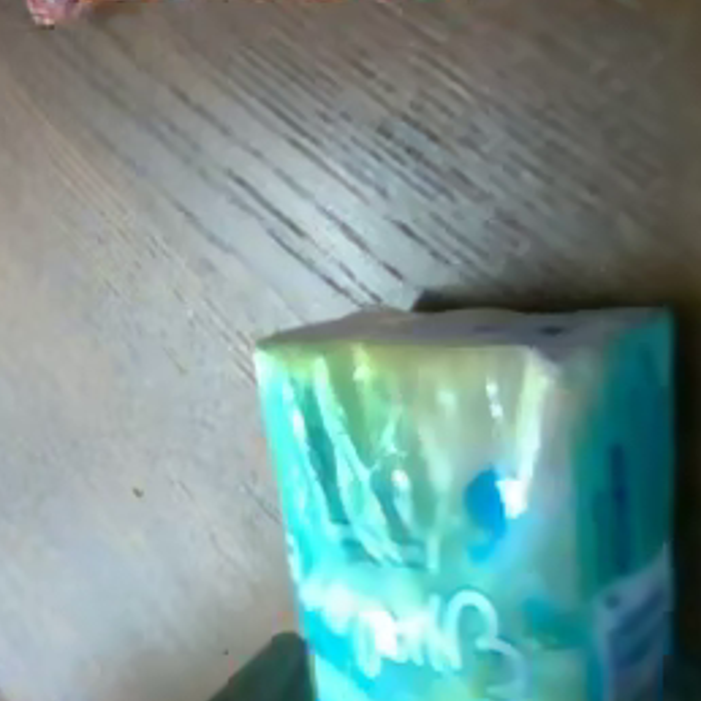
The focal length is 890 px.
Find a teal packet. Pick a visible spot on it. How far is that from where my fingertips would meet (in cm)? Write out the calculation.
Where the fingertips would meet: pixel (479, 681), depth ≈ 9.5 cm
Teal packet: pixel (468, 425), depth ≈ 9.2 cm
Ahead = object depth − fingertip depth = 9.2 − 9.5 = -0.3 cm
Right of the fingertips ≈ -0.1 cm
Down from the fingertips ≈ -2.8 cm
Straight-line distance = √(ahead² + right² + down²) = √((-0.3)² + (-0.1)² + (-2.8)²) = 2.8 cm
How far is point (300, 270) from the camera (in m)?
0.15
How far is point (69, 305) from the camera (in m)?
0.21
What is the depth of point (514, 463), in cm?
9.0
